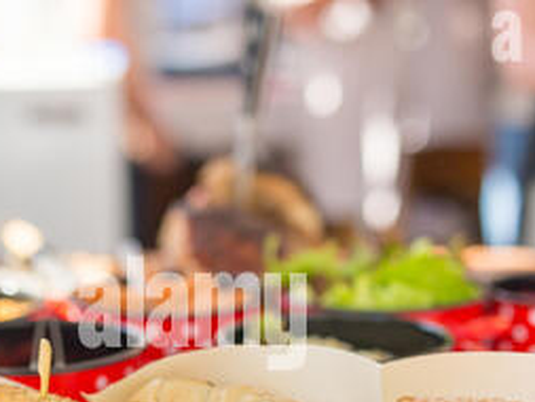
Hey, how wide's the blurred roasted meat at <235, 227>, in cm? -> About 17.0 cm.
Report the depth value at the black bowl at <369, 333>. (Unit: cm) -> Somewhere near 124.6 cm.
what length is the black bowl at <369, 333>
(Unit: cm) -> It's about 17.8 cm long.
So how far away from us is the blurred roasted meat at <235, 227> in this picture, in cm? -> Roughly 163.5 cm.
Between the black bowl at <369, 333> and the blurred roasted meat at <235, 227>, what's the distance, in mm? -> The distance is about 416 mm.
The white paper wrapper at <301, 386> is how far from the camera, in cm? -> 105.7 cm.
